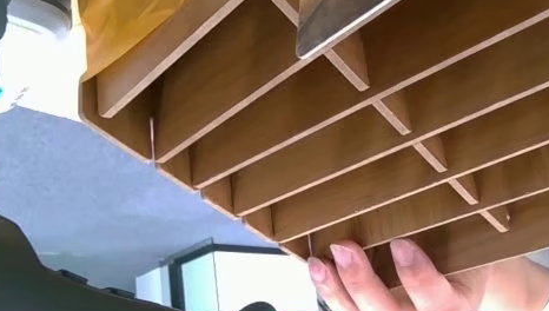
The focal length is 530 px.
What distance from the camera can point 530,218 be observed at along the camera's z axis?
8.46 inches

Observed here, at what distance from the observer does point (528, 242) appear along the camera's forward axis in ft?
0.70

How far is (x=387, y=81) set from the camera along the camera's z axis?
6.48 inches

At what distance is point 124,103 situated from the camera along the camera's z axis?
209 mm

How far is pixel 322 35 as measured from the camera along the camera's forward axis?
0.384 feet

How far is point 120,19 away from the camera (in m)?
0.21

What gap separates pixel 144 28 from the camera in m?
0.20

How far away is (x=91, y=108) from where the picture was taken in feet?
0.72
